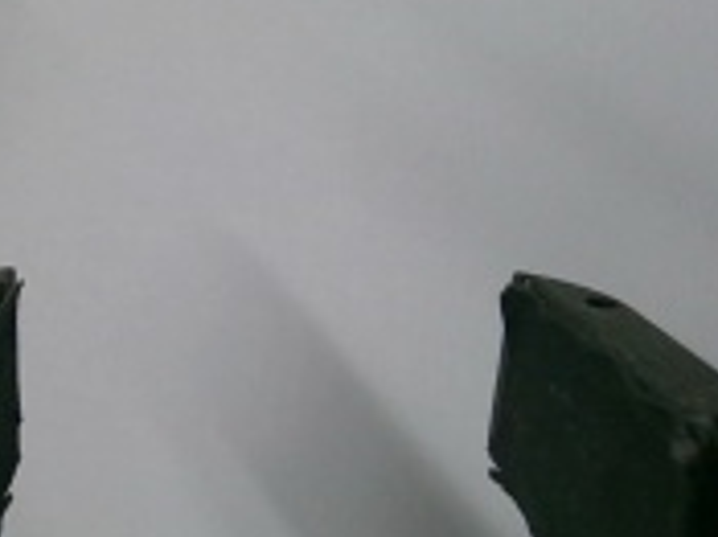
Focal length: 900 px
**Not the pixel distance, the real one: how far is the spot at pixel (687, 383) from the spot at pixel (285, 346), in centimetres? Just the number.**
9.3

**Give the depth of the spot at pixel (285, 346) relative to the camera. In centimetres, please. Just the number.**
16.6

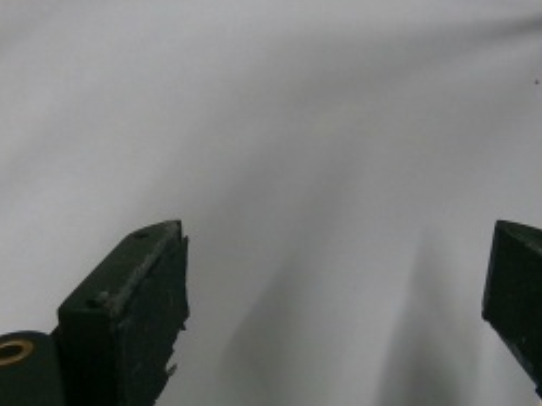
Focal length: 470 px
**Not the pixel distance, the real one: how far is the spot at pixel (527, 232) from the spot at pixel (480, 368), in centimetres? Just the number.**
4.7

**Give the depth of the spot at pixel (359, 355) relative to the camera. In centimetres, please. Just the number.**
12.3

